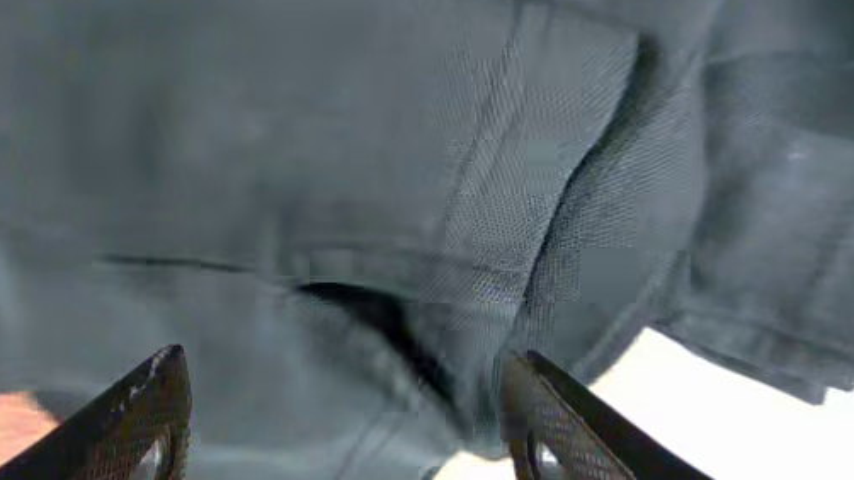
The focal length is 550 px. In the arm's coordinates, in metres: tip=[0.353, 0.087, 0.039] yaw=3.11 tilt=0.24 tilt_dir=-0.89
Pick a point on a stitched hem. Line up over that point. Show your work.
Stitched hem: at (490, 138)
Spot straight below the gripper: (389, 263)
Error right in the picture ~ 0.023 m
Error up in the picture ~ 0.033 m
Picture right, in the arm's axes = (cos(yaw), sin(yaw)) = (cos(3.11), sin(3.11)) = (-1.000, 0.032)
Picture up, in the arm's axes = (-sin(yaw), cos(yaw)) = (-0.032, -1.000)
Move = error right * picture right + error up * picture up = 0.023 * (-1.000, 0.032) + 0.033 * (-0.032, -1.000) = (-0.024, -0.032) m
New position = tip + move = (0.353, 0.087) + (-0.024, -0.032) = (0.329, 0.055) m
Length of the move = sqrt((-0.024)**2 + (-0.032)**2) = 0.040 m
Lined up before the move (within 0.02 m)? 0.040 >= 0.02, so no
